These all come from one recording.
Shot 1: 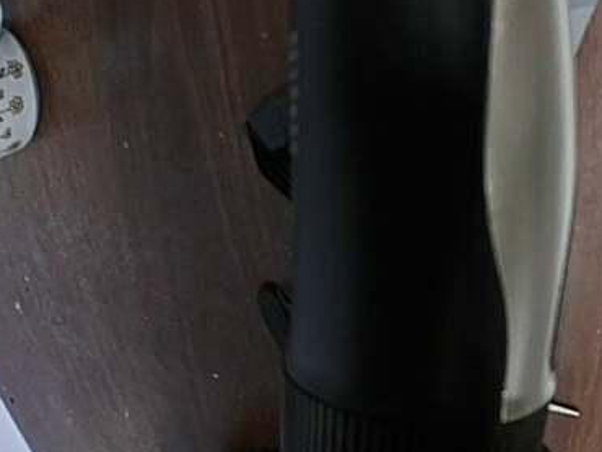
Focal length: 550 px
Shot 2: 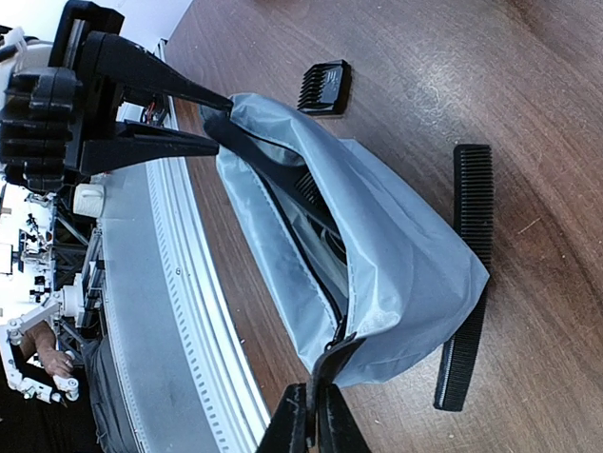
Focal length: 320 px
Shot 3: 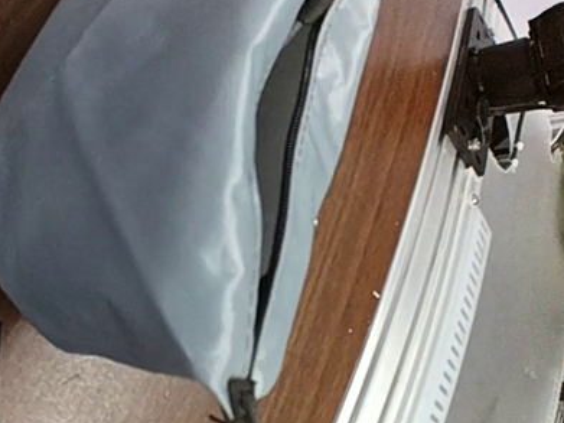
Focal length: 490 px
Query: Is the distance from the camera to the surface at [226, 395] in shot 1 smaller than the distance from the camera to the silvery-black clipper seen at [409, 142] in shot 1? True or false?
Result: false
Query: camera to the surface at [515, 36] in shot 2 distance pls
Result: Depth: 15.7 cm.
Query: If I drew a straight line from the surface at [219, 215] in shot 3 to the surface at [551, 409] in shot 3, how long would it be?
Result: The distance is about 69.3 cm.
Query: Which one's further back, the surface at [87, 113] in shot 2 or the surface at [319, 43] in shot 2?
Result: The surface at [319, 43] in shot 2, I'd say.
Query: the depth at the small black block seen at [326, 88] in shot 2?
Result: It's about 25.8 cm away.
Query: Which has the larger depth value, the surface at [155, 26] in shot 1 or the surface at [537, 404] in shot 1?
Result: The surface at [155, 26] in shot 1, it's more distant.
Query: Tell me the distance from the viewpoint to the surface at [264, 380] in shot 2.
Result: Depth: 29.1 cm.
